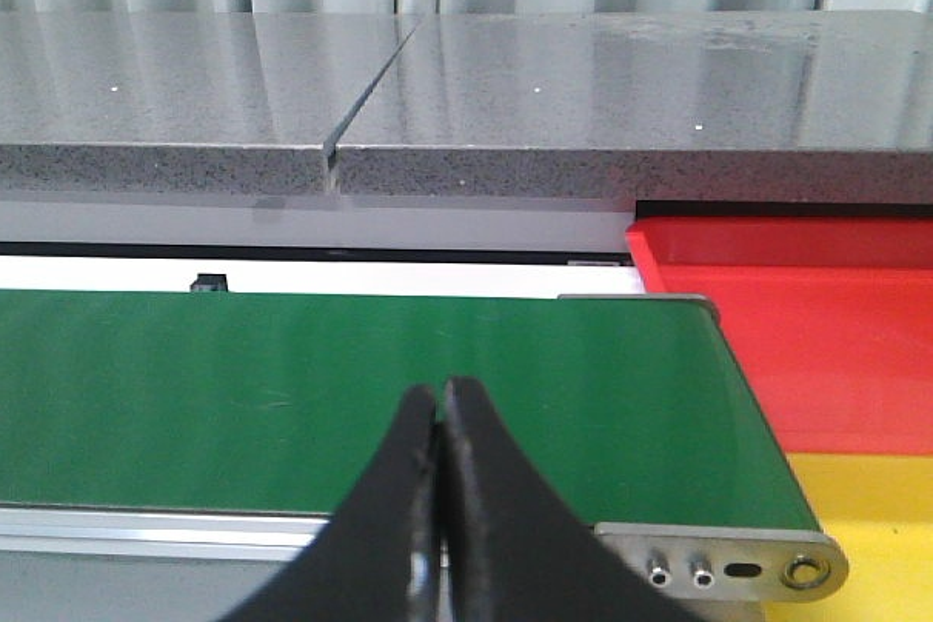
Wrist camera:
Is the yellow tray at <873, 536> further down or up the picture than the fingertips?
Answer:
In the picture, the yellow tray at <873, 536> appears further down.
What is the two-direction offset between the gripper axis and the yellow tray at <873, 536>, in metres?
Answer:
Shift 0.19 m to the right and 0.17 m down.
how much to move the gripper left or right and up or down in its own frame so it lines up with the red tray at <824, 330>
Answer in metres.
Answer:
The alignment correction needed for the red tray at <824, 330> in the gripper's frame is 0.24 m to the right and 0.16 m down.
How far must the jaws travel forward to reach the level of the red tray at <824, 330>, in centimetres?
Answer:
34 cm or so.
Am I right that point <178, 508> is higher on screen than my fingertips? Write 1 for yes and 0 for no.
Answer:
0.
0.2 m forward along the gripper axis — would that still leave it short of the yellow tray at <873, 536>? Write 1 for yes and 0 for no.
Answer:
0
